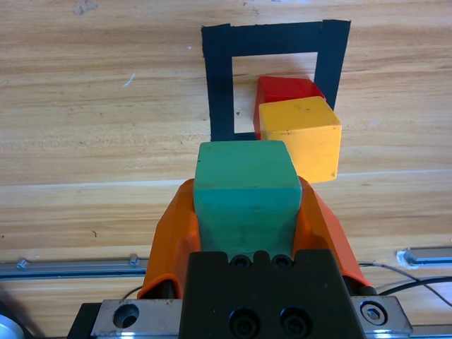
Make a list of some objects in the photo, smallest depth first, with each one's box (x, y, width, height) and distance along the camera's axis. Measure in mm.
- yellow cube: [259, 97, 83, 86]; 148 mm
- red cube: [254, 76, 71, 64]; 188 mm
- black tape square: [201, 20, 149, 121]; 195 mm
- metal rail: [403, 247, 49, 19]; 321 mm
- metal rail: [0, 254, 148, 26]; 324 mm

